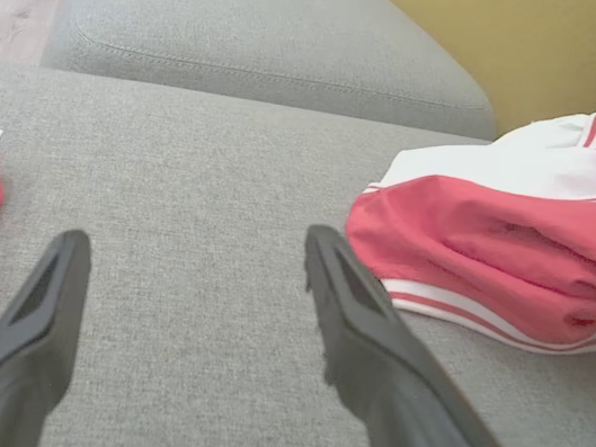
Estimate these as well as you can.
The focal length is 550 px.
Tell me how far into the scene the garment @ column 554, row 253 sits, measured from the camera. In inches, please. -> 10.2 in
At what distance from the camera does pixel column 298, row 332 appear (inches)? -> 9.6 in
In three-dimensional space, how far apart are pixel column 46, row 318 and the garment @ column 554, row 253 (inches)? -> 9.1 in
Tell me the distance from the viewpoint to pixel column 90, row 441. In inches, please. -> 7.0 in
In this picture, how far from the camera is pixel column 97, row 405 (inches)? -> 7.4 in
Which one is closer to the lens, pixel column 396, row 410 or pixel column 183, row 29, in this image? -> pixel column 396, row 410
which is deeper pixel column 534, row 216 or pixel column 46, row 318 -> pixel column 534, row 216
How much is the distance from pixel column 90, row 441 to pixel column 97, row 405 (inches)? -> 0.5 in
